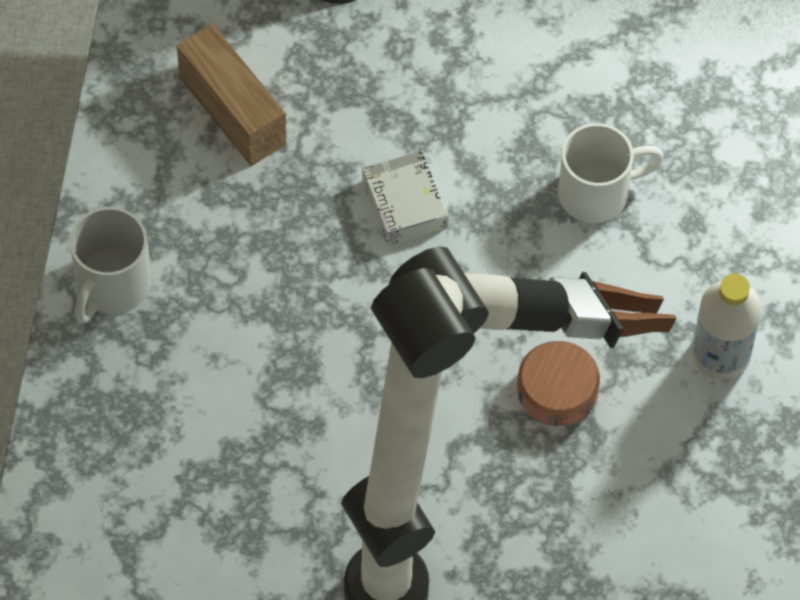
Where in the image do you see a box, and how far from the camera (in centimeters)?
(404, 198), 383.7 centimeters

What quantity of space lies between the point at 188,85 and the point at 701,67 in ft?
1.832

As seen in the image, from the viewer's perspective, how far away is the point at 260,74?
3936mm

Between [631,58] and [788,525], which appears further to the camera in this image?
[631,58]

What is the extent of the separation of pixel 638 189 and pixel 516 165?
0.133 m

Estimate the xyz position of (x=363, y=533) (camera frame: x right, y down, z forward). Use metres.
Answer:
(-0.035, 0.224, 3.479)

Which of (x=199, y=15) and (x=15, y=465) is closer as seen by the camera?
(x=15, y=465)

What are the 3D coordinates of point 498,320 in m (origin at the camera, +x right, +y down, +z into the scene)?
(0.090, 0.019, 3.317)

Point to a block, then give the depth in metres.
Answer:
[231, 94], 3.844 metres

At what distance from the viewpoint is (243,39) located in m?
3.955

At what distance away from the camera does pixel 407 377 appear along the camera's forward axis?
319.2 cm

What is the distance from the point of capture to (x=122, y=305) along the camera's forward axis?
3.789 meters

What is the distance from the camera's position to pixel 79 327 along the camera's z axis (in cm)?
379.6

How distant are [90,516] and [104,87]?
0.505 metres

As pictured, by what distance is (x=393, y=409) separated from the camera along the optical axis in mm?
3254

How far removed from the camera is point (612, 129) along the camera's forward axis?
12.515 feet

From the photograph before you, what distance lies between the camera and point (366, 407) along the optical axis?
3.758 m

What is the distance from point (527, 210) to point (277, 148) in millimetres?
277
